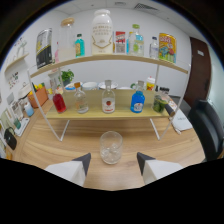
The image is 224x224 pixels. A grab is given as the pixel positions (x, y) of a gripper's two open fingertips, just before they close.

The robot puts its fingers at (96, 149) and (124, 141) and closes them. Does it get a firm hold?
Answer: Yes

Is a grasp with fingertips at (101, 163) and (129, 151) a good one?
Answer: No

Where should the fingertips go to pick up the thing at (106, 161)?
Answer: [[97, 145], [125, 144]]

